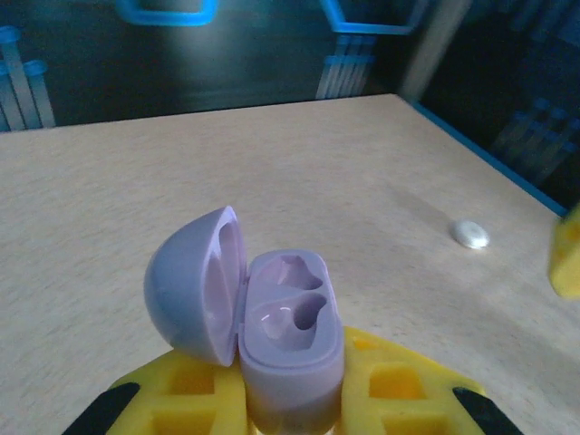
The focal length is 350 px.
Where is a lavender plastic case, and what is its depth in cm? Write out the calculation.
Pixel: (214, 307)
Edges: (174, 233), (340, 390)
Size in pixels = sqrt((340 - 174)**2 + (390 - 233)**2) = 228 px
Real size ~ 4.4 cm
Distance from the camera = focal length * real size / size in pixels = 350 * 4.4 / 228 = 6.8 cm
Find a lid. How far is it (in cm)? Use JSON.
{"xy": [196, 272], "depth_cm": 6.1}
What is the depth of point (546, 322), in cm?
45.4
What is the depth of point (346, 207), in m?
0.527
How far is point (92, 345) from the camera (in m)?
0.310
